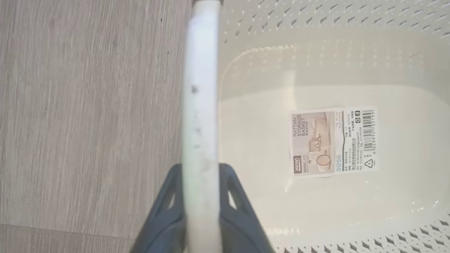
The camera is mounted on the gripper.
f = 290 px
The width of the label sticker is 8.5 centimetres.
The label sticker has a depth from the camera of 26.8 centimetres.
